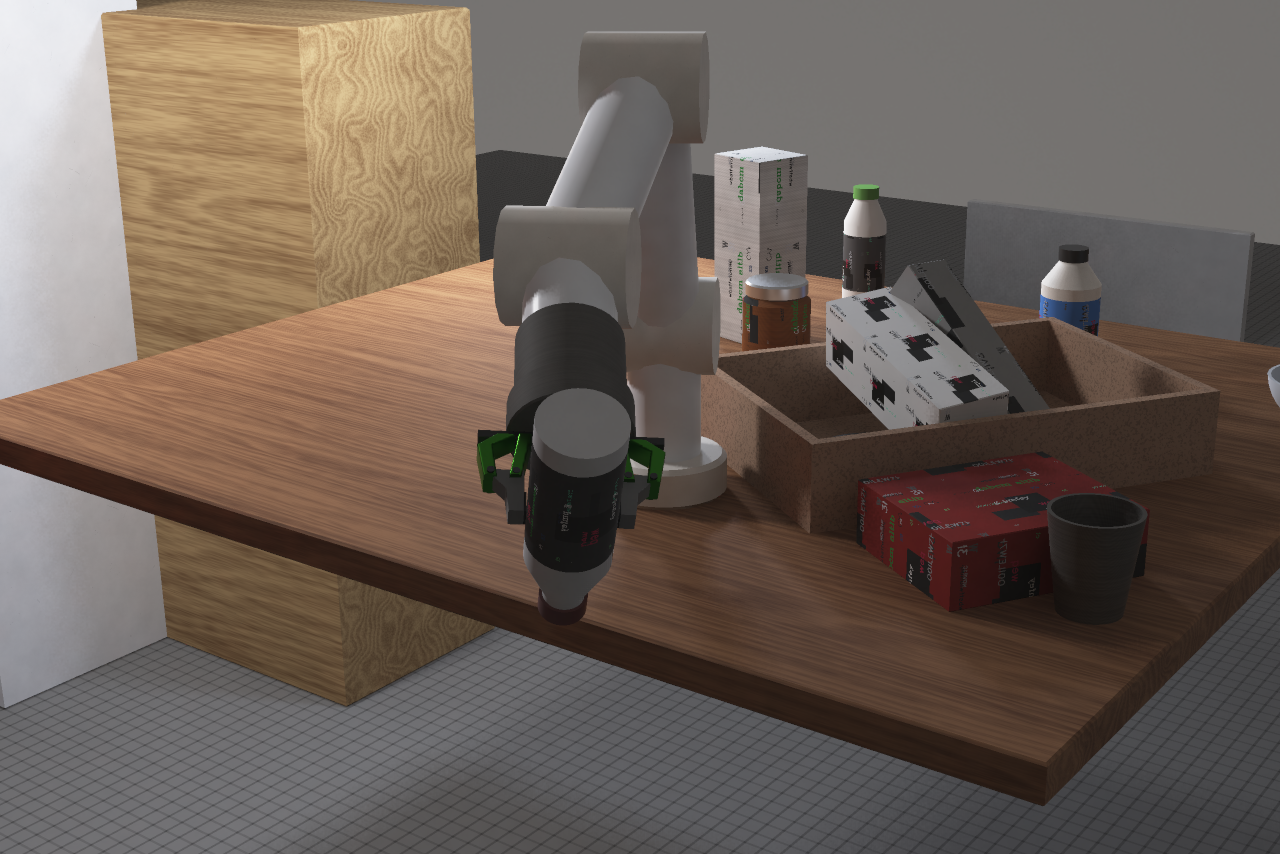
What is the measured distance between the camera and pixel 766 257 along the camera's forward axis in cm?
185.8

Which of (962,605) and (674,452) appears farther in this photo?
(674,452)

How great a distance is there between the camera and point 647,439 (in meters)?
1.053

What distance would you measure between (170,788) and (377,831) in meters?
0.347

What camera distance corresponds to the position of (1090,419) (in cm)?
144.3

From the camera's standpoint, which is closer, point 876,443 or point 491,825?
point 876,443

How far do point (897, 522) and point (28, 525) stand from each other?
1906 mm

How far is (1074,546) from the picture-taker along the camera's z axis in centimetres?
119.9

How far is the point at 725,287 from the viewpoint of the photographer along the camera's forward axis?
190.6cm

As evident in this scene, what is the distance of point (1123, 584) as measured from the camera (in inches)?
47.67

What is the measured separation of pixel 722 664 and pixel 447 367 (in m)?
0.744

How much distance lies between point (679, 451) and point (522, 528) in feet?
0.480

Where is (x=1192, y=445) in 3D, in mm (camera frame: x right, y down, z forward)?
(471, 16, 1487)

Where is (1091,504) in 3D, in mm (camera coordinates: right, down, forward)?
(323, 55, 1248)

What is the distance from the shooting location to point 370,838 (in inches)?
96.51

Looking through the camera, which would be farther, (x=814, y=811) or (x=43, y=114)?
(x=43, y=114)

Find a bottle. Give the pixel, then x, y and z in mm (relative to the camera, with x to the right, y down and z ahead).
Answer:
(864, 243), at (262, -214, 2036)

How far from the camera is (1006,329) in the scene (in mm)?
1686
